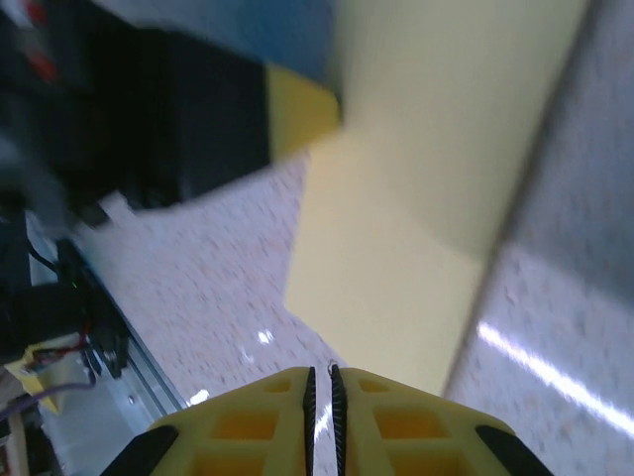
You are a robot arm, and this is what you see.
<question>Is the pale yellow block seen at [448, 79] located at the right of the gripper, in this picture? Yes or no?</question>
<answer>Yes.</answer>
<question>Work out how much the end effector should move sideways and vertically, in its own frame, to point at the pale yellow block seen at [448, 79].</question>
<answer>1.6 inches to the right, then 2.5 inches up.</answer>
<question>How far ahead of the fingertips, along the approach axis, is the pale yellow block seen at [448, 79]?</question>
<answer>Approximately 2.8 inches.</answer>
